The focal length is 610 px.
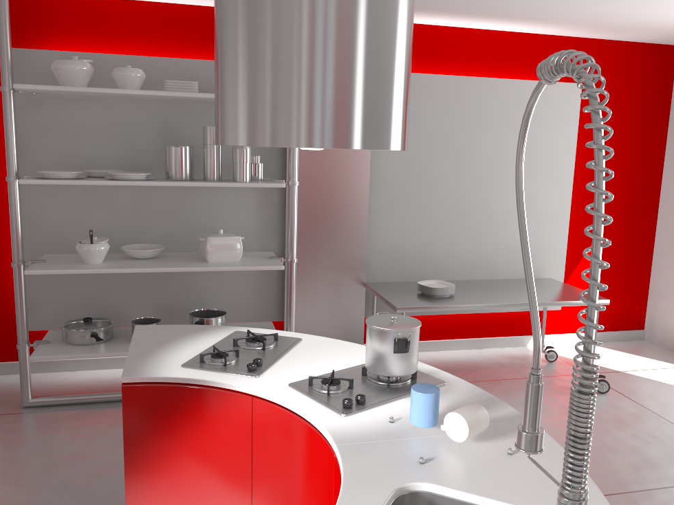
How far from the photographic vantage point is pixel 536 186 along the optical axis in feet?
15.6

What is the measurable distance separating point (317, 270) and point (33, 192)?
1929 millimetres

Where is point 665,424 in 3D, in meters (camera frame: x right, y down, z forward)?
(2.06, 1.08, 3.82)

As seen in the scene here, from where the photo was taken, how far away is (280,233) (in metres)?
4.33

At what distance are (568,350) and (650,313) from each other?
3.10ft

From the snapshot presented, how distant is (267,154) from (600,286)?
11.8 feet

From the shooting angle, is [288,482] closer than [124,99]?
Yes

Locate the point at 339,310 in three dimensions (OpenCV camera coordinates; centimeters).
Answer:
(2, 42, 446)

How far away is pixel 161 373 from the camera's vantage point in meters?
2.08

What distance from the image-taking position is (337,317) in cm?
447

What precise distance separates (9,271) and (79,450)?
158 centimetres

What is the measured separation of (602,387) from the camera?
14.0ft

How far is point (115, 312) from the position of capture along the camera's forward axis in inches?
164

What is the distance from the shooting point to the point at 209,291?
4.29 m

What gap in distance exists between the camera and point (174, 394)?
6.76 feet

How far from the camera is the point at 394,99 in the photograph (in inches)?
72.9

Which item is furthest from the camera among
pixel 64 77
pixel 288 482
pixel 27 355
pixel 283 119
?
pixel 27 355

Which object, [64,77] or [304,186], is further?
[304,186]

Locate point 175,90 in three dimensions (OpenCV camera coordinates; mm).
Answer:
(-954, -960, 3612)

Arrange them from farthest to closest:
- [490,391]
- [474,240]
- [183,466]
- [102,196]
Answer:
[474,240], [490,391], [102,196], [183,466]

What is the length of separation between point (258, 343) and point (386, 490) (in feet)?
3.50

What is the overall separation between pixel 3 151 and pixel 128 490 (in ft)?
9.57

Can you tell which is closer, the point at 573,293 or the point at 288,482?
the point at 288,482
